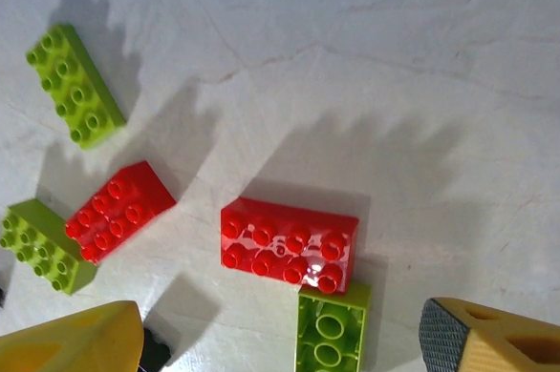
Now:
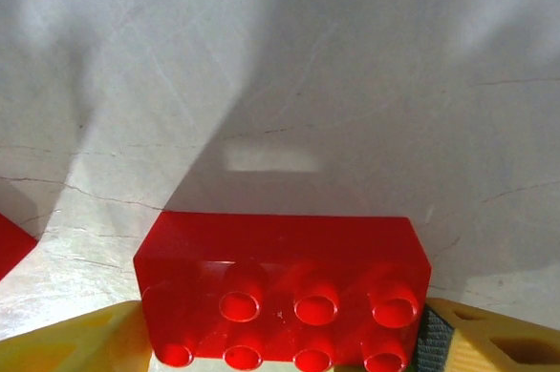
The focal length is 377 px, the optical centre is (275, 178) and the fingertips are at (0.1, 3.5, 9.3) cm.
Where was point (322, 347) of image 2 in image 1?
[297, 268]
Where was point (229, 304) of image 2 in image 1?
[258, 236]
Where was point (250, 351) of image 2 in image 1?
[264, 265]
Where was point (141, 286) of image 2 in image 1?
[222, 222]
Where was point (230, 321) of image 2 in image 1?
[257, 247]
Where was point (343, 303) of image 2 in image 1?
[309, 245]
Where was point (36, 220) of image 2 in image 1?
[178, 192]
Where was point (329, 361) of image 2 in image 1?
[299, 278]
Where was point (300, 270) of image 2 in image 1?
[291, 226]
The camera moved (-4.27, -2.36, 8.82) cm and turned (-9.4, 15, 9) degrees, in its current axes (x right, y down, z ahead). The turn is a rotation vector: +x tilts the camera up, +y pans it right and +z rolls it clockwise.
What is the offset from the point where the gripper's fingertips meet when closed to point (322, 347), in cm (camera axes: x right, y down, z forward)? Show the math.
Match in image 1: (297, 268)
Lens distortion: small
Corrected for the turn = (297, 268) rotated by (9.4, -15, -9) degrees = (207, 209)
Disparity in y = 209 - 347 = -138 px
Pixels from centre = 209 - 178 = 31 px
Depth = (focal length × move down - pixels from centre × move ahead) / disparity = (377 × (-2.36) - 31 × 8.82) / (-138) = (-889.72 - 273.42) / (-138) = -1163.14 / (-138) = 8.4 cm
Right of the camera = (x - centre x) × depth / focal length = (322 - 275) × 8.4 / 377 = 1.0 cm
Down from the camera = (y - centre y) × depth / focal length = (347 - 178) × 8.4 / 377 = 3.8 cm
Offset = (right, down, depth) - fingertips = (1.0, 3.8, 8.4) - (0.1, 3.5, 9.3) = (0.9, 0.3, -0.9) cm
Between the fingers? yes
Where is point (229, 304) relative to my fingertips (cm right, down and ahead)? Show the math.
Match in image 1: (258, 236)
Lens distortion: small
Corrected for the turn = (258, 236) rotated by (9.4, -15, -9) degrees = (161, 185)
Disparity in y = 185 - 304 = -119 px
Pixels from centre = 185 - 178 = 7 px
Depth = (focal length × move down - pixels from centre × move ahead) / disparity = (377 × (-2.36) - 7 × 8.82) / (-119) = (-889.72 - 61.74) / (-119) = -951.46 / (-119) = 8.0 cm
Right of the camera = (x - centre x) × depth / focal length = (229 - 275) × 8.0 / 377 = -1.0 cm
Down from the camera = (y - centre y) × depth / focal length = (304 - 178) × 8.0 / 377 = 2.7 cm
Offset = (right, down, depth) - fingertips = (-1.0, 2.7, 8.0) - (0.1, 3.5, 9.3) = (-1.1, -0.8, -1.3) cm
Between the fingers? maybe
